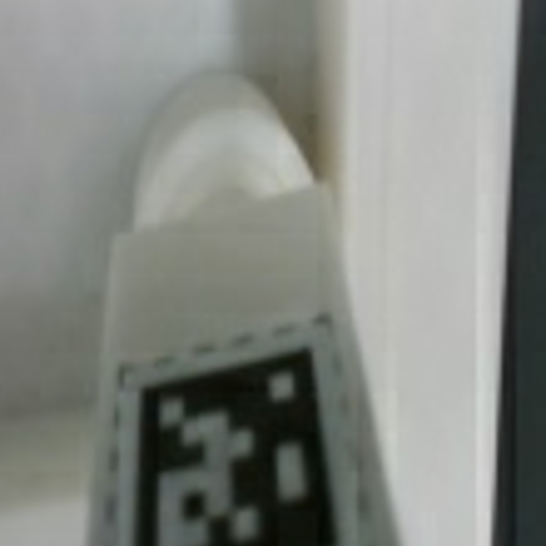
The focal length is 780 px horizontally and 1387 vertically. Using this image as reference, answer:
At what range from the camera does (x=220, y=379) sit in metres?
0.083

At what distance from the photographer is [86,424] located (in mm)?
147

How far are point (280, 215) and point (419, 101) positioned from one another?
34mm

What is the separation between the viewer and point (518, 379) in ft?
0.565

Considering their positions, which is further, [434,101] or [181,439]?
[434,101]

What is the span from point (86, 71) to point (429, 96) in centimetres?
6.1

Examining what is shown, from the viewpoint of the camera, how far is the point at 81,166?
0.145 meters

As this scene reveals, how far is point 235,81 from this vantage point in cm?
14.3

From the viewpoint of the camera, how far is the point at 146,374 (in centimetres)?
8.5

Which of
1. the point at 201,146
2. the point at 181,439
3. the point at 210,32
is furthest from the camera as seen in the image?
the point at 210,32

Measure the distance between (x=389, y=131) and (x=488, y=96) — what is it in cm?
1.6

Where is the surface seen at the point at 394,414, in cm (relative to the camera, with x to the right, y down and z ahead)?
(2.1, 1.4, 13.6)

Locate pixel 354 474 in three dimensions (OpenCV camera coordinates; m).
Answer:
(0.008, 0.011, 0.074)

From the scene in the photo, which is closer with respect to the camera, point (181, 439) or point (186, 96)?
point (181, 439)

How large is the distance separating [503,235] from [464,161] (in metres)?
0.011

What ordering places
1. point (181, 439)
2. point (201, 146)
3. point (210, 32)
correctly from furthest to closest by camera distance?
point (210, 32) → point (201, 146) → point (181, 439)

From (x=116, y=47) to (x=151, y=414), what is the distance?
7.2 centimetres

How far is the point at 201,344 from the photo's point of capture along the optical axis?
0.287 feet

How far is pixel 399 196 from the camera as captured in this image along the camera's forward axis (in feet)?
0.428

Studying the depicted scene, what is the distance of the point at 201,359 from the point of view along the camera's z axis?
85 mm

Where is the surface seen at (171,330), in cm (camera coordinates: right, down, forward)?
(-1.2, 0.4, 9.3)

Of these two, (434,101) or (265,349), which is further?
(434,101)
